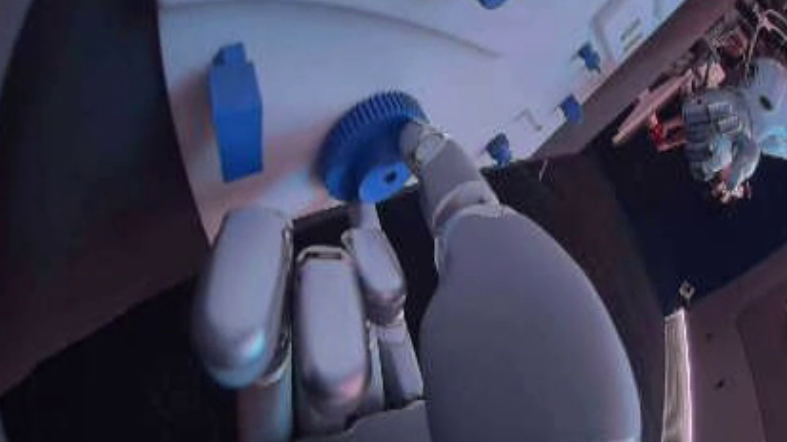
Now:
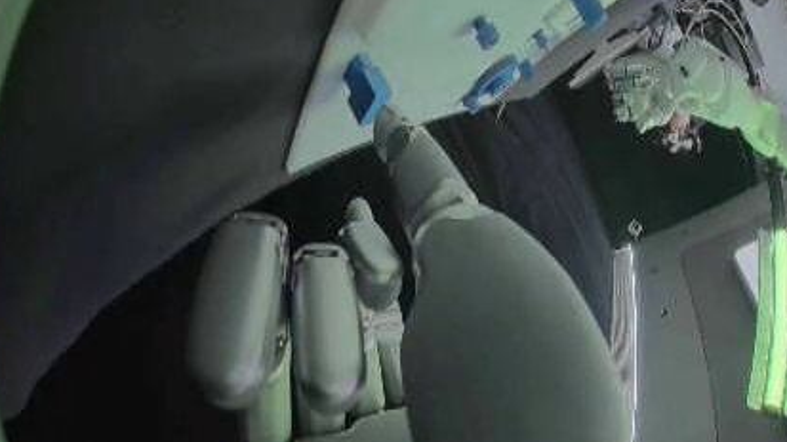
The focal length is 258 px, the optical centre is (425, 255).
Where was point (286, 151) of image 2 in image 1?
[199, 219]
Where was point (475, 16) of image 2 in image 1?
out of view
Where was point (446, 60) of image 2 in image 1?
[442, 71]
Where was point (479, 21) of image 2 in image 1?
out of view
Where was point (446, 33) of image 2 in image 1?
out of view
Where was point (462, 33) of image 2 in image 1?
out of view
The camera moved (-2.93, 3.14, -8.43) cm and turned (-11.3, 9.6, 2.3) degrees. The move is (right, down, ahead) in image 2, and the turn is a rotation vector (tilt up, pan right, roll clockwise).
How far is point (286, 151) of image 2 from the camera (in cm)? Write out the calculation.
Match in image 1: (199, 219)
Lens distortion: too large to triangulate
Estimated depth ~ 15.7 cm
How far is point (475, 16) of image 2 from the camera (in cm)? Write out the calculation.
Match in image 1: out of view, so can't triangulate
Estimated depth ~ 12.1 cm
